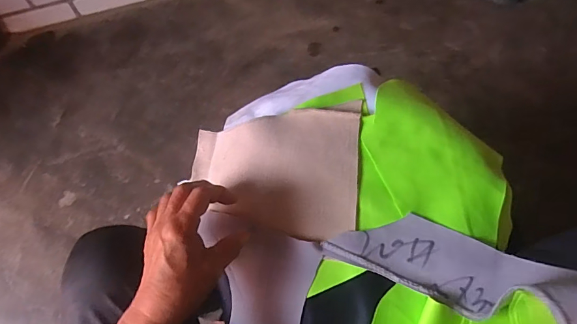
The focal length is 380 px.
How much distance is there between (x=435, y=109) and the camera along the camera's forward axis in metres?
0.445

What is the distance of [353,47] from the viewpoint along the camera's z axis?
42.16 inches

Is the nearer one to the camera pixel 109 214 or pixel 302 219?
pixel 302 219

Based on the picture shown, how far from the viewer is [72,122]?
0.965 metres

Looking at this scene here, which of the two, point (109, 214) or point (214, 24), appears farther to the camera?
point (214, 24)

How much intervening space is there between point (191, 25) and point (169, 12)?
83 mm

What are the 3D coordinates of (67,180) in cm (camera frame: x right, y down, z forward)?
(-52.4, 4.3, 89.0)

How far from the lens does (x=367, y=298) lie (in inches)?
14.14

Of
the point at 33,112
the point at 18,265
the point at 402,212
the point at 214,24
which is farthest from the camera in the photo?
the point at 214,24

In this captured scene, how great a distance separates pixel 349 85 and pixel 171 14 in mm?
838

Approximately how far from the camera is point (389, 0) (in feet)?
3.708

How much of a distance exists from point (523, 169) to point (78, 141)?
116.2cm

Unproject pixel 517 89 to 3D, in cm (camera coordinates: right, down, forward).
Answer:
(61.1, -19.2, 103.6)

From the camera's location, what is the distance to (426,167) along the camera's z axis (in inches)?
16.08

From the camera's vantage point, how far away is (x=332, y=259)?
0.379 m

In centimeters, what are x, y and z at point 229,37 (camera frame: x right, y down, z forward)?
(-16.5, -34.9, 107.5)

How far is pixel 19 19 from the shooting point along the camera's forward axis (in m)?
1.014

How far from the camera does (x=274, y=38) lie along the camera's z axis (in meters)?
1.075

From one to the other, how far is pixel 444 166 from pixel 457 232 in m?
0.070

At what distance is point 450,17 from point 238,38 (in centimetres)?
59.0

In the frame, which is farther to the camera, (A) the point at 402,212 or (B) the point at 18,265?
(B) the point at 18,265

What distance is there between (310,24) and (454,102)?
448 mm

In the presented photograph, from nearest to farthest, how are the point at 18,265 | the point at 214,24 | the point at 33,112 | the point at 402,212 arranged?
the point at 402,212 < the point at 18,265 < the point at 33,112 < the point at 214,24
